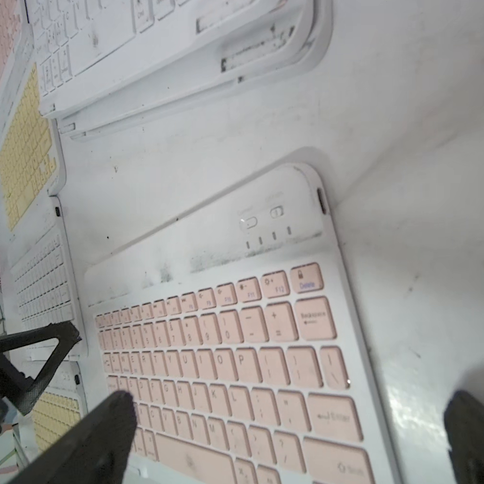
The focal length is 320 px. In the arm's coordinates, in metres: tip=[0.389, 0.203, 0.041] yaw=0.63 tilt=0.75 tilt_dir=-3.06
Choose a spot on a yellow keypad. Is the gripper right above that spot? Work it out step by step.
Yellow keypad: at (25, 161)
Where the gripper would land: (344, 369)
Error right in the image ≈ -0.401 m
Error up in the image ≈ 0.092 m
Image right, in the arm's axes = (cos(yaw), sin(yaw)) = (cos(0.63), sin(0.63)) = (0.808, 0.589)
Image up, in the arm's axes = (-sin(yaw), cos(yaw)) = (-0.589, 0.808)
Move = error right · image right + error up · image up = -0.401 · (0.808, 0.589) + 0.092 · (-0.589, 0.808) = (-0.378, -0.162) m
New position = tip + move = (0.389, 0.203) + (-0.378, -0.162) = (0.011, 0.041) m
Distance to move = √((-0.378)² + (-0.162)²) = 0.411 m
Lined up (within 0.02 m)? 0.411 ≥ 0.02, so no
